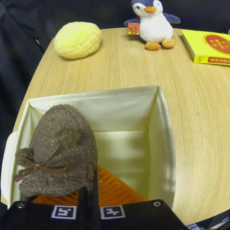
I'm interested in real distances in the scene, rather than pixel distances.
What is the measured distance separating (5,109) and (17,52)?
42.1 centimetres

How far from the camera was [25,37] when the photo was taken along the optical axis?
63.3 cm

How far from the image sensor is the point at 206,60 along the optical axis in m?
0.38

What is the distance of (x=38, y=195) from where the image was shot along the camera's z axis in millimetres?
79

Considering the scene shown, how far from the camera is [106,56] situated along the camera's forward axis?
459 mm

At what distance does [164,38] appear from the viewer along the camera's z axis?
0.41 meters

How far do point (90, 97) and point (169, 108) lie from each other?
9.12 inches

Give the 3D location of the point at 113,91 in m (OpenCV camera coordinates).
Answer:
(-0.001, -0.036, 0.190)

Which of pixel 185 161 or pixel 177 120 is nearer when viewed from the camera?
pixel 185 161

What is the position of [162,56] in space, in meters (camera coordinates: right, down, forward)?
(0.164, -0.215, 0.429)

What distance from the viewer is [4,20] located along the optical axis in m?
0.45

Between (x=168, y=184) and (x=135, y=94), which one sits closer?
(x=168, y=184)

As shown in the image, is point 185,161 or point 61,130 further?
point 185,161

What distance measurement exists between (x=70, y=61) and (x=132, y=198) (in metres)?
0.51

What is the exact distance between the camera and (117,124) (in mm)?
277

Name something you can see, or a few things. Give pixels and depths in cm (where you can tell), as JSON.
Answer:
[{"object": "open cream storage box", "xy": [161, 134]}, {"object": "wooden table", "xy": [212, 120], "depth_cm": 31.8}, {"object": "penguin toy", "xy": [152, 23], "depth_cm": 37.2}, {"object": "yellow plush bun", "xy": [77, 40], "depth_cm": 38.1}, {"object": "yellow book", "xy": [215, 48]}, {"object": "fuzzy brown shoe", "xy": [59, 152], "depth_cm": 11.3}]

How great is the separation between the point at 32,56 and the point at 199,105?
3.156 feet

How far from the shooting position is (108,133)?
0.32 metres
